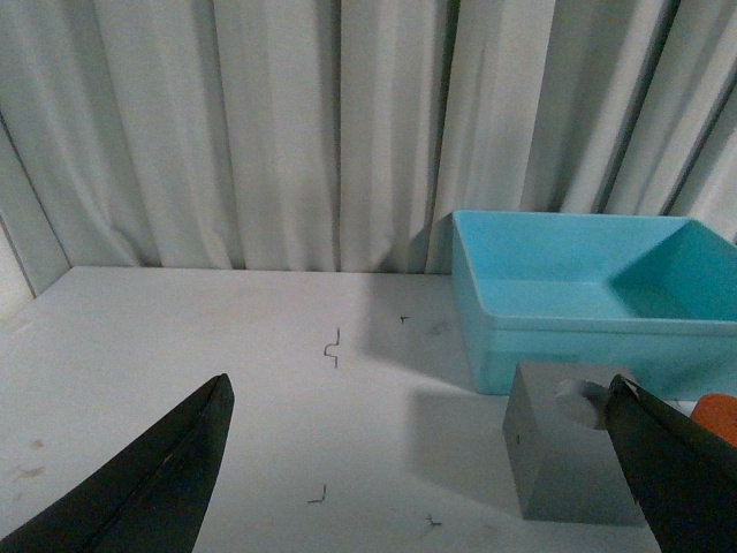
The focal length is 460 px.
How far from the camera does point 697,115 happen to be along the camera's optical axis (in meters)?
0.524

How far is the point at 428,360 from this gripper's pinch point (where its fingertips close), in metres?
0.415

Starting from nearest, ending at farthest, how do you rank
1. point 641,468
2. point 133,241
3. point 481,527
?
point 641,468 → point 481,527 → point 133,241

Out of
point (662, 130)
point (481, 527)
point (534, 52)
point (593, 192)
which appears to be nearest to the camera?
point (481, 527)

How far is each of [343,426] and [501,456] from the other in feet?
0.469

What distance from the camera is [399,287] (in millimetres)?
630

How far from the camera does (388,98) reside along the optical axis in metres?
0.516

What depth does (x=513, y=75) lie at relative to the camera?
49.8 cm

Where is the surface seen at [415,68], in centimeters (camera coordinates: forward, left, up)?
(50.1, -5.1, 23.5)

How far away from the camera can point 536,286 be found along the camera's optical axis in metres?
0.630

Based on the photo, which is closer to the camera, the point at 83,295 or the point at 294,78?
the point at 294,78

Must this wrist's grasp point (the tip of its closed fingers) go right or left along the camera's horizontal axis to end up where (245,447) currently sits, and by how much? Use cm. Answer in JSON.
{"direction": "left", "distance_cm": 11.8}

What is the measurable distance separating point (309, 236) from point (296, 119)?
6.24 inches

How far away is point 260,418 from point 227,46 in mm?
390

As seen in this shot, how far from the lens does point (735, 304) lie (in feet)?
1.665

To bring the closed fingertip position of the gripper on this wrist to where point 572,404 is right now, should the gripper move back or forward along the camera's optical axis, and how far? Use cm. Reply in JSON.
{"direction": "forward", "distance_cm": 24.7}

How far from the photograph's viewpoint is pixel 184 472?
0.259ft

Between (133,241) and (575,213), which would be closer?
(575,213)

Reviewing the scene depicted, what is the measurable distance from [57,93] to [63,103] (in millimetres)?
11

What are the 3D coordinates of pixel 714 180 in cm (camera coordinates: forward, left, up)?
(56.9, -43.3, 12.9)

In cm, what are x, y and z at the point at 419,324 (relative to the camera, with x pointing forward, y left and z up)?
(56.2, -6.3, -5.0)

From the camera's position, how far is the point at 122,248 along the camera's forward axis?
2.144 ft

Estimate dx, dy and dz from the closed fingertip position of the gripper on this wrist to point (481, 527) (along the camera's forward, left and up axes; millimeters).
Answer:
(244, -77, -163)

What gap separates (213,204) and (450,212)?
313 millimetres

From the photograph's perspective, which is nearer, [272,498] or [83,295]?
[272,498]

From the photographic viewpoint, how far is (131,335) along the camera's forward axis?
538 mm

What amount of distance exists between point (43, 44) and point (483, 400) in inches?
23.77
